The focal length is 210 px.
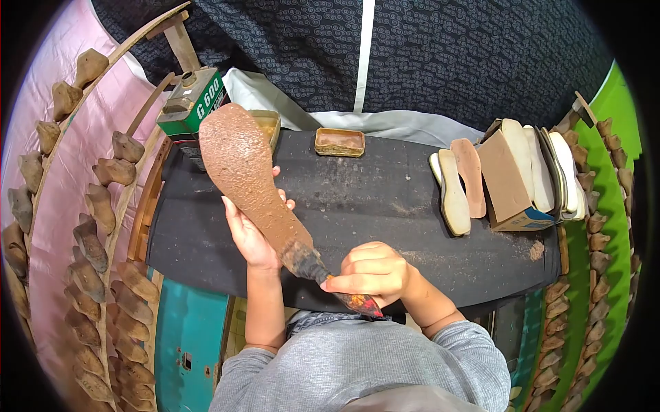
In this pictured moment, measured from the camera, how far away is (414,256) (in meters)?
0.461

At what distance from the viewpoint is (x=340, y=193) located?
548 millimetres

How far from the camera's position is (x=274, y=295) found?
0.300 m

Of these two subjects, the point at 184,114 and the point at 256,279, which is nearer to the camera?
the point at 256,279

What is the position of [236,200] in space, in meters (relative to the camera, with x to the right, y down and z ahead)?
(-0.108, -0.009, 0.247)

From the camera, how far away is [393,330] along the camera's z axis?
24.8 cm

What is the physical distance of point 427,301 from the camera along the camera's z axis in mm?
269

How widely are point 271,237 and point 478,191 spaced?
564 millimetres

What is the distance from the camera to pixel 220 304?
25.47 inches

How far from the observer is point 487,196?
0.477 meters

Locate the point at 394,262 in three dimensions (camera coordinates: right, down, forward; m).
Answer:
(0.071, 0.057, 0.201)

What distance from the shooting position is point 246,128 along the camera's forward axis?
0.250 m

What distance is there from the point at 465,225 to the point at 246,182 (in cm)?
50.3

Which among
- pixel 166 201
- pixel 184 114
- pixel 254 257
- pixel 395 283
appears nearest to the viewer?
pixel 395 283

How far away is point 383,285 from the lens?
7.42 inches

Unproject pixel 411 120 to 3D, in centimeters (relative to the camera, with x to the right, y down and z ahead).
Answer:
(33.9, -33.5, 72.6)

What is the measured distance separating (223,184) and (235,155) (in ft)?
0.126

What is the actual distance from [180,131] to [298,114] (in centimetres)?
55.4

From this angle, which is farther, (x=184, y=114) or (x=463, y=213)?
(x=463, y=213)

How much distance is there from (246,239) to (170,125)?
0.322 m

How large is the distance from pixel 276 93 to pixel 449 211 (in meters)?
0.693

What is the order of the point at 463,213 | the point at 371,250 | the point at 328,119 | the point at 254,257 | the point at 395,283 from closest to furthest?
the point at 395,283 < the point at 371,250 < the point at 254,257 < the point at 463,213 < the point at 328,119

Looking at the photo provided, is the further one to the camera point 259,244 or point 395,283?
point 259,244
